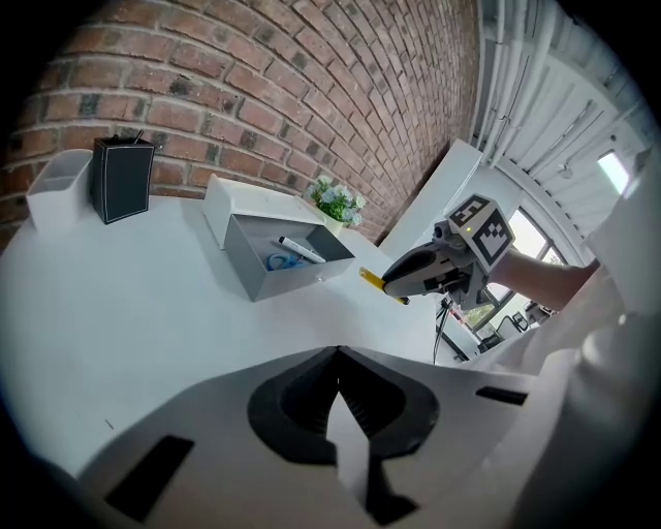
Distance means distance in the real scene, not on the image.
Please determine how far apart pixel [452, 352] and pixel [455, 269] are. A rough figure will do. Tell me briefly.
From pixel [452, 352] to pixel [455, 269] it is 2889mm.
Say the depth of pixel [455, 172]. A rough figure will do. Tell me briefly.
In camera coordinates, pixel [455, 172] has a depth of 988mm.
Can you tell how far pixel [452, 352] is from the camera? A rough figure will do. Tell me briefly.
Measured from the camera, pixel [452, 352] is 1974mm away.
How far into the scene is pixel [222, 314], counting from the camera? A rough figure will do. Tell me briefly.
From the viewpoint of this photo, pixel [222, 314] is 152mm away.
How far away from the viewer does pixel [455, 269] sit? A rough figure will do. Use a full sentence.
Seen from the camera, pixel [455, 269] lies at a depth of 181mm.
So how far away from us is pixel [348, 349] in this picture? A rough figure will do. Tell me briefly.
In camera coordinates, pixel [348, 349] has a depth of 99mm.
